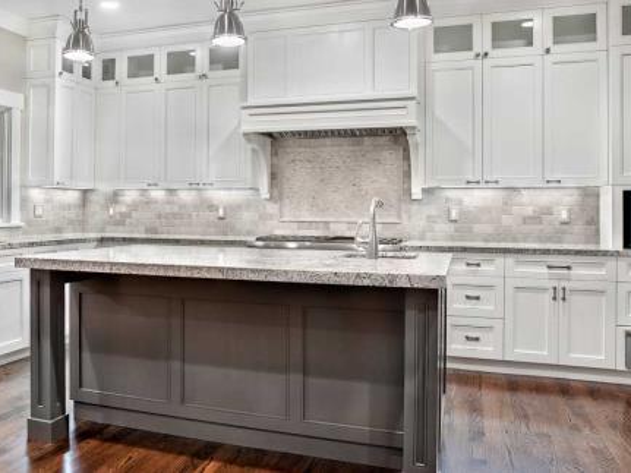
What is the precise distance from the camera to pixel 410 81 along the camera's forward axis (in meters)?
5.15

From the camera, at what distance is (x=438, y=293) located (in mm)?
2673

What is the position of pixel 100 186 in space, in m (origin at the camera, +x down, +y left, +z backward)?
(-0.45, 1.96, -6.11)

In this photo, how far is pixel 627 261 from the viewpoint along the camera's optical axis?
4867 mm

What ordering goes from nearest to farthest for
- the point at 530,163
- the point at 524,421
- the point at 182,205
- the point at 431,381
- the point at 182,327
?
1. the point at 431,381
2. the point at 182,327
3. the point at 524,421
4. the point at 530,163
5. the point at 182,205

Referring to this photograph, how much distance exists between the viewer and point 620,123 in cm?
503

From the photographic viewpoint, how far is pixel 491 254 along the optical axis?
5065mm

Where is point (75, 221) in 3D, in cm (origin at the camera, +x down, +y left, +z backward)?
(-14, 227, -631)

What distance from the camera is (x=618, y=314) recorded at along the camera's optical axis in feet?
16.0

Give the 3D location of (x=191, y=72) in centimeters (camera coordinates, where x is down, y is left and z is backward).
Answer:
(-143, 109, -595)

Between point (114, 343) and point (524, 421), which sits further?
point (524, 421)

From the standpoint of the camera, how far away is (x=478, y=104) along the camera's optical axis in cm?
527

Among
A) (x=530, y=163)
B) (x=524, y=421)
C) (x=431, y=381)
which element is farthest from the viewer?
(x=530, y=163)

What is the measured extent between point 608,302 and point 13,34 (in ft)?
15.9

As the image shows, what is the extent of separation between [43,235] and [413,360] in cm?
416

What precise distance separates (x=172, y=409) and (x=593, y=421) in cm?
231

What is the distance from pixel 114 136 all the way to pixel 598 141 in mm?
3894

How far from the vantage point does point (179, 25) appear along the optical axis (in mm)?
5795

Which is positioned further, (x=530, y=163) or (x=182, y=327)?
(x=530, y=163)

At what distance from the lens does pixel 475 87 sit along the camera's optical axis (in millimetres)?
5266

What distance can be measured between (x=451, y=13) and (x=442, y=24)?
0.30 ft

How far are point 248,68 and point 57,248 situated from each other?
2.09 m

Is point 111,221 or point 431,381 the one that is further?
point 111,221
